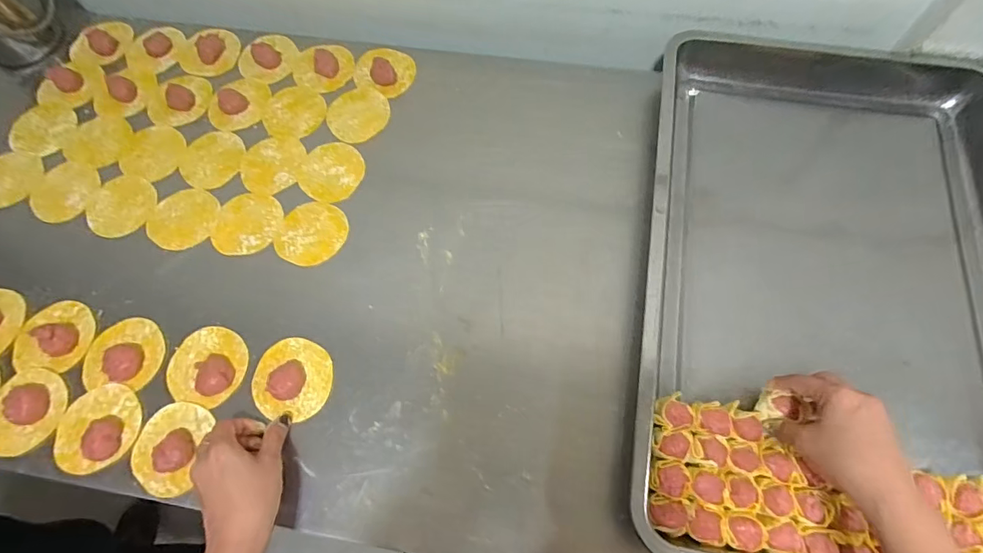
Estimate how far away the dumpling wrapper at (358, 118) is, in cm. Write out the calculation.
Endpoints: (326, 114), (391, 114)
Physical size ≈ 8.6 cm
Size in the image = 391 − 326 = 65 px
Focal length ≈ 480 px
Depth = focal length × physical size ÷ size in the image = 480 × 8.6 ÷ 65 = 63.5 cm
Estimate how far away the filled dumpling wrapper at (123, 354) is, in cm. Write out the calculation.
Endpoints: (86, 354), (165, 354)
Physical size ≈ 8.6 cm
Size in the image = 165 − 86 = 79 px
Depth = focal length × physical size ÷ size in the image = 480 × 8.6 ÷ 79 = 52.3 cm
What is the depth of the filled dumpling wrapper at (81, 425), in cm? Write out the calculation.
Endpoints: (98, 387), (98, 471)
Physical size ≈ 8.4 cm
Size in the image = 471 − 387 = 84 px
Depth = focal length × physical size ÷ size in the image = 480 × 8.4 ÷ 84 = 48.0 cm
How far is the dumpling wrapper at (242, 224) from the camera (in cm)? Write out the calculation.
Endpoints: (214, 224), (281, 224)
Physical size ≈ 8.1 cm
Size in the image = 281 − 214 = 67 px
Depth = focal length × physical size ÷ size in the image = 480 × 8.1 ÷ 67 = 58.0 cm
